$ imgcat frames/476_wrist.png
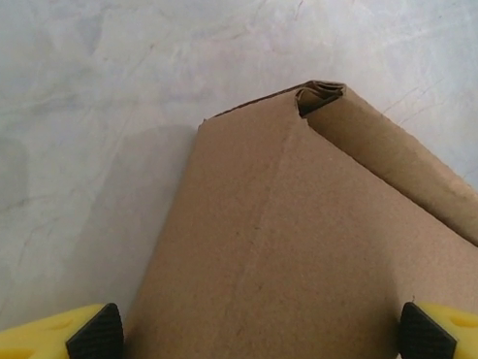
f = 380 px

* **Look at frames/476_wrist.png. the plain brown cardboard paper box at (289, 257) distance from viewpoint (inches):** 2.9
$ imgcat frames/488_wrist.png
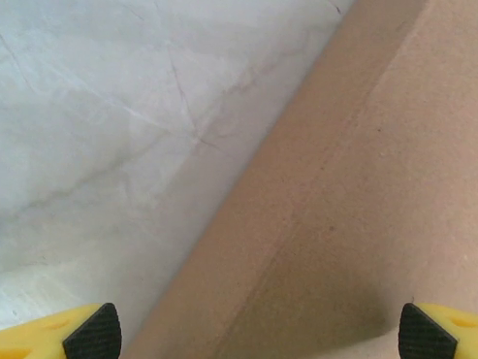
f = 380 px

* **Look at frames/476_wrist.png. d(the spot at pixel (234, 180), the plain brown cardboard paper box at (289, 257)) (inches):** 0.8
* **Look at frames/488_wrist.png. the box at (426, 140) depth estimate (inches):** 3.8
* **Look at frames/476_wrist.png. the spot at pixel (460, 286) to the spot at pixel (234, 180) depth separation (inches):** 1.2
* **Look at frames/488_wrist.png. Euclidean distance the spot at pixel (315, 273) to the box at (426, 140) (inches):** 1.8
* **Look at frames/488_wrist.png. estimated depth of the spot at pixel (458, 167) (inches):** 4.0
